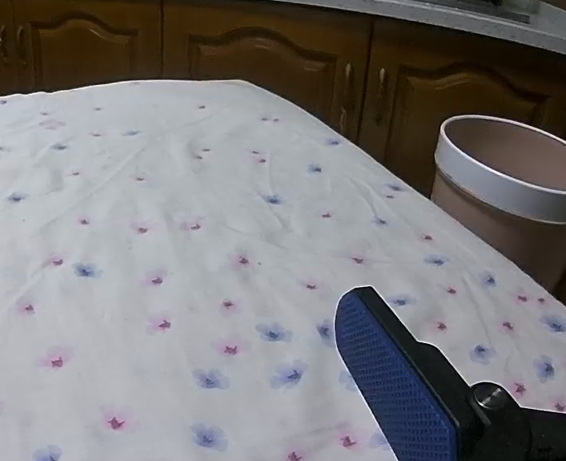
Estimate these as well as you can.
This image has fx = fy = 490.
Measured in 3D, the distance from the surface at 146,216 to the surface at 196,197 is 4.7 cm.
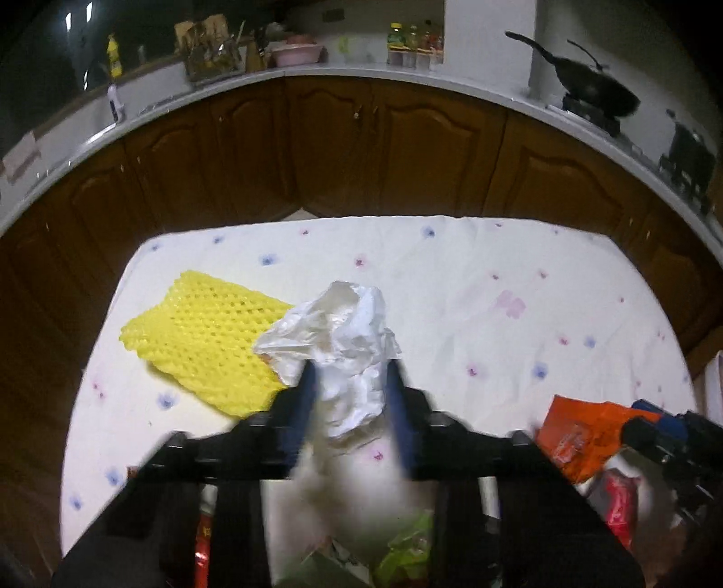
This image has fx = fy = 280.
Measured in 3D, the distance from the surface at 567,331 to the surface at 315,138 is 112.1 cm.
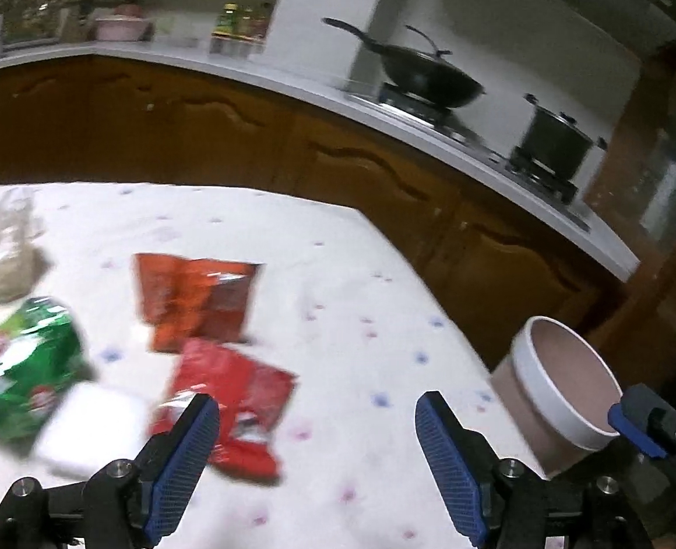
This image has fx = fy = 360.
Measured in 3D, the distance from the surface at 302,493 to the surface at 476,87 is 106.8 cm.
